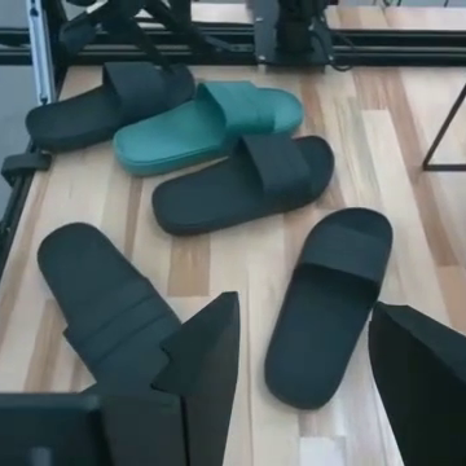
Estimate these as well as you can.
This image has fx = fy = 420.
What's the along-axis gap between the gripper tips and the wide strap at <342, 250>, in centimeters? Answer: About 30.3 cm
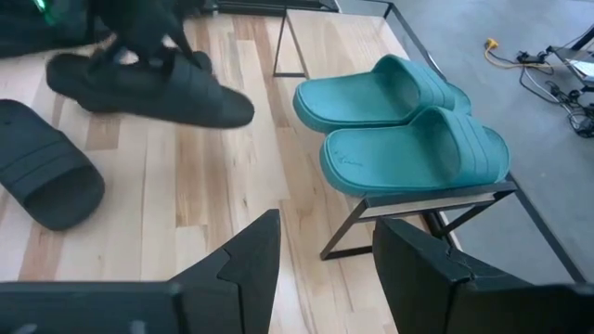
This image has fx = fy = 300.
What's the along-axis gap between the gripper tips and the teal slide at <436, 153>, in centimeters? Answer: About 24.9 cm
